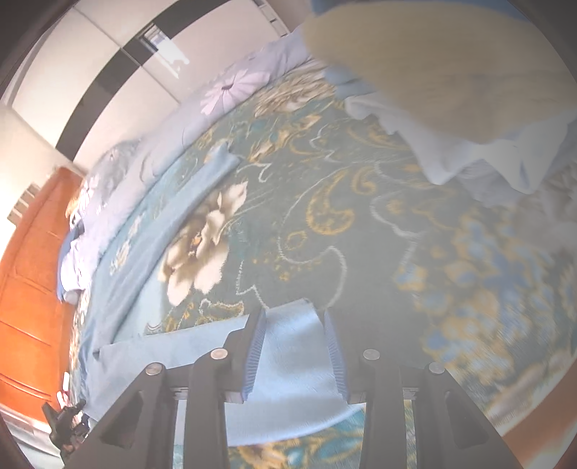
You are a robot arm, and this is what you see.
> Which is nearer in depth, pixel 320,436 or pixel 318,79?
Pixel 320,436
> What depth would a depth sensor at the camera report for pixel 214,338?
15.0 cm
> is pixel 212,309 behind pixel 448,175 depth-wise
Yep
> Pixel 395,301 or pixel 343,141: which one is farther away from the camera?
Pixel 343,141
